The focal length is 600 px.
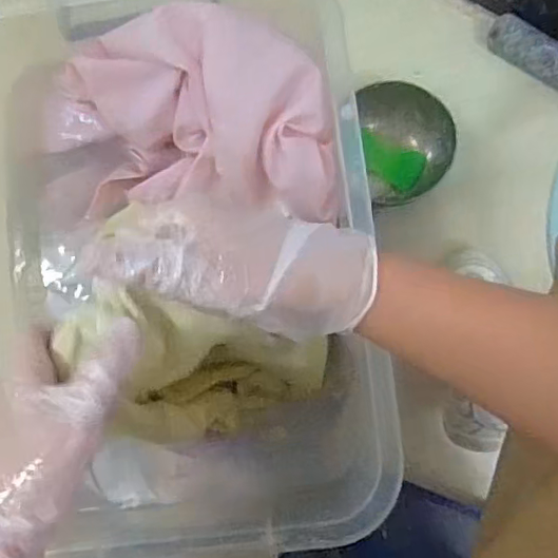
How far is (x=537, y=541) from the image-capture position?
0.376 m

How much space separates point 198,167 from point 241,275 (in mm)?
285

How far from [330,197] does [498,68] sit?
0.393 m

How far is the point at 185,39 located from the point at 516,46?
0.437 meters

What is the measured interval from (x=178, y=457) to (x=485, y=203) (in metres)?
0.494

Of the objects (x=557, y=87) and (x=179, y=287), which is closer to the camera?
(x=179, y=287)

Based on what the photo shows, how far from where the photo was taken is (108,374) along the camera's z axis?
0.283 metres

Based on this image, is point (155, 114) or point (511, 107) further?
point (511, 107)

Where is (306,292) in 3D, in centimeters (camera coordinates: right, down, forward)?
(1.3, 0.7, 29.7)

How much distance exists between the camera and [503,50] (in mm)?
749

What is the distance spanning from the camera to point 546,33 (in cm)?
74.5

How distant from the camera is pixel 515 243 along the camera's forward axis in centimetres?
75.8

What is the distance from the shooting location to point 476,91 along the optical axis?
78.4 centimetres

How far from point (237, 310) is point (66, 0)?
402mm

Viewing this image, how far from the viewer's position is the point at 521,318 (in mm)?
270

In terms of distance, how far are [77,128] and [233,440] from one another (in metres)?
0.336

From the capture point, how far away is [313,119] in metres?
0.514

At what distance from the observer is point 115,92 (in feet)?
1.740

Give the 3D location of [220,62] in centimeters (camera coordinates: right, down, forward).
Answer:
(-5.0, -18.2, 50.5)

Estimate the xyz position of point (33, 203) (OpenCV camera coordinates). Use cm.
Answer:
(-24.1, -7.4, 57.6)

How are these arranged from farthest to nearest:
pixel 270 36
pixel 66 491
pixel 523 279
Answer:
pixel 523 279
pixel 270 36
pixel 66 491

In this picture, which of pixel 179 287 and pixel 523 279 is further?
pixel 523 279

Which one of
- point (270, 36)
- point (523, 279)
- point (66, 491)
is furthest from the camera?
point (523, 279)
